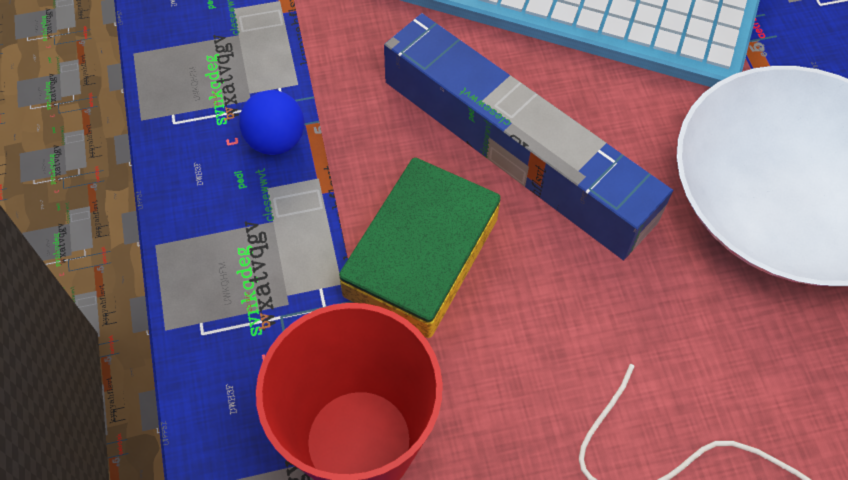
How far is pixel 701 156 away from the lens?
2.003 feet

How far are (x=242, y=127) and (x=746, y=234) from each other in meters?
0.33

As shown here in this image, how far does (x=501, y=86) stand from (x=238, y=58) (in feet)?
0.65

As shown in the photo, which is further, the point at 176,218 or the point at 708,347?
the point at 176,218

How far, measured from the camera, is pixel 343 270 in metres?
0.56

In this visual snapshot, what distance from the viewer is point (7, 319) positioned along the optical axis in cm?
108.2

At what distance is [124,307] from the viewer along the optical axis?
4.971 ft

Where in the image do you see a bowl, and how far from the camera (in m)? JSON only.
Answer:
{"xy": [773, 170], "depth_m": 0.624}

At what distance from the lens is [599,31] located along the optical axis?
2.191 feet

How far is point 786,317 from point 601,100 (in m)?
0.19

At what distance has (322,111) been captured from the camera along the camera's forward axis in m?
0.65

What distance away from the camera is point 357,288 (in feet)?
1.82

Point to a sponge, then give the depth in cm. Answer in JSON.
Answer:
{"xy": [421, 245], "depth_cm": 56.4}

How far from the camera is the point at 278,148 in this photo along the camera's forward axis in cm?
61.1

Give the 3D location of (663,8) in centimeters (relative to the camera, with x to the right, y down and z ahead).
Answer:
(17.5, -16.9, 67.9)

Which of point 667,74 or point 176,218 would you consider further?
point 667,74

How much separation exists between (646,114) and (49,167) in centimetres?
128.6

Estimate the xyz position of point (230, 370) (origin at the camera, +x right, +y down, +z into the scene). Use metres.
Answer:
(-0.116, 0.078, 0.559)
